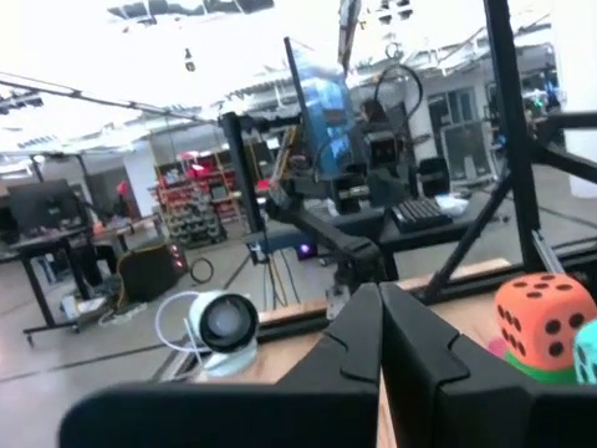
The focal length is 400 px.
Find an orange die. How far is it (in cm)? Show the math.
Location: (545, 303)
Edge pixels: (500, 327), (596, 315)
Apparent size = √((596 − 500)² + (327 − 315)²) = 97 px
Actual size ≈ 9.9 cm
Distance from the camera = focal length × actual size / apparent size = 400 × 9.9 / 97 = 40.8 cm
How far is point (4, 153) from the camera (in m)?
4.914
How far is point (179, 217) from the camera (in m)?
5.140
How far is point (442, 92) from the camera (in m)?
4.788
